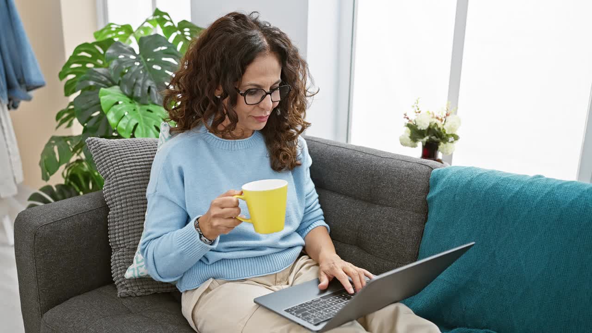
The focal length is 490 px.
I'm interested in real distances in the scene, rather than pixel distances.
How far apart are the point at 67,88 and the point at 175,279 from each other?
177 cm

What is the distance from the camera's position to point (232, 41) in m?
1.31

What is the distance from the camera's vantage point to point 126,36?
2602 millimetres

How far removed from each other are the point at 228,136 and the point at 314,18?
3.75 feet

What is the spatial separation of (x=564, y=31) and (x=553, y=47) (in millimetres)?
68

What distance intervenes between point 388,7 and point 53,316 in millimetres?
1943

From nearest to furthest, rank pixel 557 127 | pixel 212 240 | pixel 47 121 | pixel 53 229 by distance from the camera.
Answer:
pixel 212 240 → pixel 53 229 → pixel 557 127 → pixel 47 121

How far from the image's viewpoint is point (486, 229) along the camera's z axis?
134cm

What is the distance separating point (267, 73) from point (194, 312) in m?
0.68

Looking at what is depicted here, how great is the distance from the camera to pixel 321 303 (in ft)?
3.89

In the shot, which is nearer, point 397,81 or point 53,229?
point 53,229

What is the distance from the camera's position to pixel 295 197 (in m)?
1.49

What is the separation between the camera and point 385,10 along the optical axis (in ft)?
7.91

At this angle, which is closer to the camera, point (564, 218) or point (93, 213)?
point (564, 218)

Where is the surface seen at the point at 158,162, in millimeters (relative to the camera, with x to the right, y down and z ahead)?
(-377, -11, 1345)

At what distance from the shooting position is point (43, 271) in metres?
1.41

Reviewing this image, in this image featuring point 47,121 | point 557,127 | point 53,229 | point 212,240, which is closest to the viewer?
point 212,240

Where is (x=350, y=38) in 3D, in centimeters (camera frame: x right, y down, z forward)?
(28, -65, 250)

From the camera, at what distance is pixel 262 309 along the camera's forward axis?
3.87ft

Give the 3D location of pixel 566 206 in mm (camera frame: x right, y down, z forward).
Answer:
(682, 100, 1234)

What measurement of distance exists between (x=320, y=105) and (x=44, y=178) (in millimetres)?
1541

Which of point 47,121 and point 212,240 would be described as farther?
point 47,121

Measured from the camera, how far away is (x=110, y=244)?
1.52 meters
